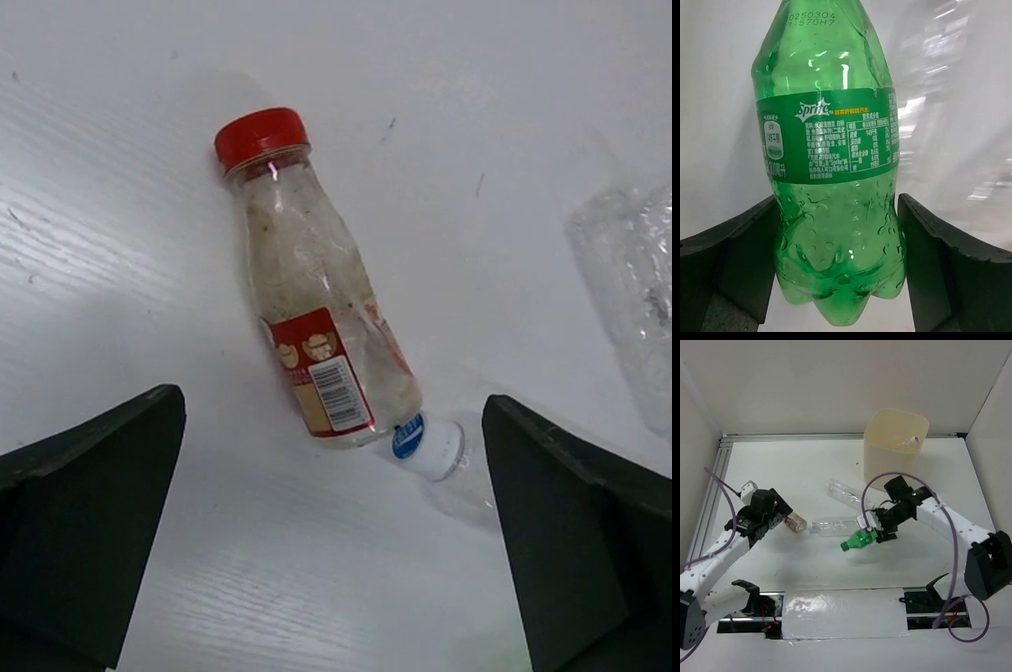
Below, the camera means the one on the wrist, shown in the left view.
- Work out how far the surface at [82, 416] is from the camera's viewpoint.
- Its depth is about 23.8 cm.
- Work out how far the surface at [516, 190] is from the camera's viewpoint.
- Its depth is about 32.5 cm.
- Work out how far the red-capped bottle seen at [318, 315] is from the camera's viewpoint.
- Its depth is about 22.5 cm.
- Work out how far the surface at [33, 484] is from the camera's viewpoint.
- Its depth is about 8.3 cm.
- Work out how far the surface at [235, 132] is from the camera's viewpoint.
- Its depth is about 22.9 cm.
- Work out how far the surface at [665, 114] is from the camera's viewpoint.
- Its depth is about 37.4 cm.
